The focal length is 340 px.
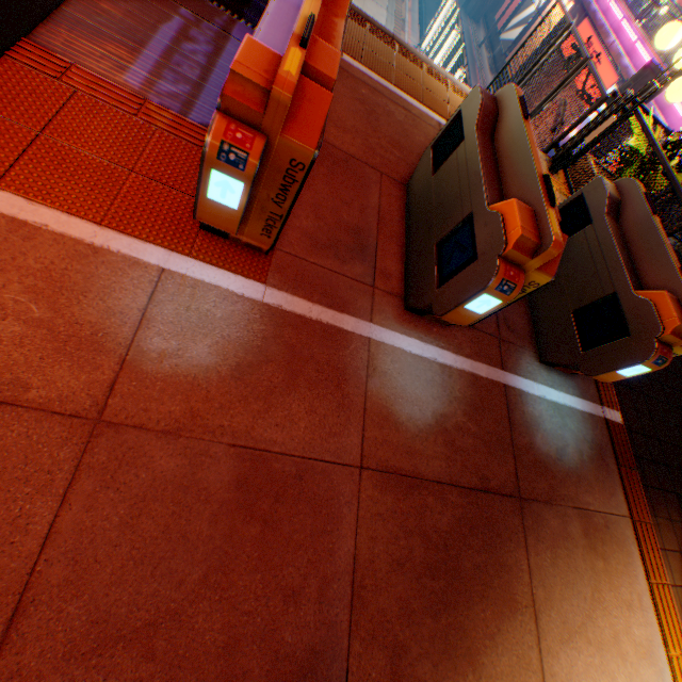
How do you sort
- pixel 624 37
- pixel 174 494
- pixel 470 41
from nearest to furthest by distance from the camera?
1. pixel 174 494
2. pixel 624 37
3. pixel 470 41

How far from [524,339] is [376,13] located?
86.4 feet

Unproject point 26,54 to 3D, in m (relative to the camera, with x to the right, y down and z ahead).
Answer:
(-2.12, -1.93, 2.30)

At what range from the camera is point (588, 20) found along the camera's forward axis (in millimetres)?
19094

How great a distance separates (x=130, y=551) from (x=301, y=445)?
0.97m

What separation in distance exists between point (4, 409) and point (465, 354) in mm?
3134

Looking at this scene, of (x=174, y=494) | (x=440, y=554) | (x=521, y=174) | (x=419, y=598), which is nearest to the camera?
(x=174, y=494)

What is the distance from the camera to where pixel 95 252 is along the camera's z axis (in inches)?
79.7

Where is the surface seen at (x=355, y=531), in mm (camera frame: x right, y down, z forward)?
(88, 1161, 2082)

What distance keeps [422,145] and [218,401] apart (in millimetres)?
4031

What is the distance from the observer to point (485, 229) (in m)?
2.32

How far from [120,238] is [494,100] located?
324 centimetres

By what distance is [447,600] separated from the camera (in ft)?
7.13

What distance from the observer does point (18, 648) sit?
133 centimetres

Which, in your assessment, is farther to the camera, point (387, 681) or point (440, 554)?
point (440, 554)

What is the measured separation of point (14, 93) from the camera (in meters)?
2.17

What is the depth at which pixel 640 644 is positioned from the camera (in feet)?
9.06

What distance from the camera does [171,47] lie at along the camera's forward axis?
9.65ft

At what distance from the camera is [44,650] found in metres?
1.35

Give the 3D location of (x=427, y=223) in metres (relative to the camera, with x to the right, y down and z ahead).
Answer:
(0.78, -1.06, 3.08)

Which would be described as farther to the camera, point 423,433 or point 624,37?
point 624,37

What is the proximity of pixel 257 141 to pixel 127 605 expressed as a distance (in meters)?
2.18
